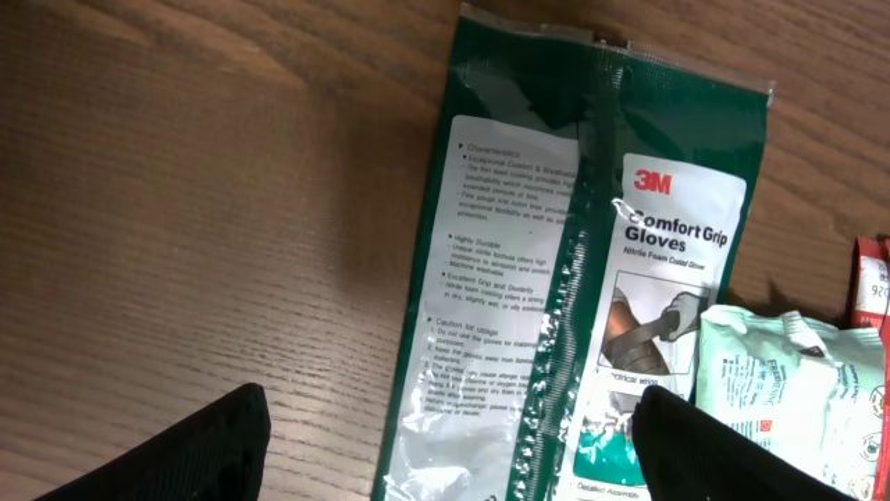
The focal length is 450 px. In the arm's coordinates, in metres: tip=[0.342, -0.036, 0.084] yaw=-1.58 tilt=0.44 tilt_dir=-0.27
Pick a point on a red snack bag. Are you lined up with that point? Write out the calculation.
Red snack bag: at (867, 256)
Going straight down, the gripper lands at: (419, 330)
Error right in the image ≈ 0.204 m
Error up in the image ≈ 0.031 m
Image right, in the arm's axes = (cos(yaw), sin(yaw)) = (cos(-1.58), sin(-1.58)) = (-0.009, -1.000)
Image up, in the arm's axes = (-sin(yaw), cos(yaw)) = (1.000, -0.009)
Move = error right × image right + error up × image up = 0.204 × (-0.009, -1.000) + 0.031 × (1.000, -0.009) = (0.029, -0.204) m
Target = tip + move = (0.342, -0.036) + (0.029, -0.204) = (0.371, -0.240) m
Length of the move = √(0.029² + (-0.204)²) = 0.206 m
Lined up (within 0.02 m)? 0.206 ≥ 0.02, so no
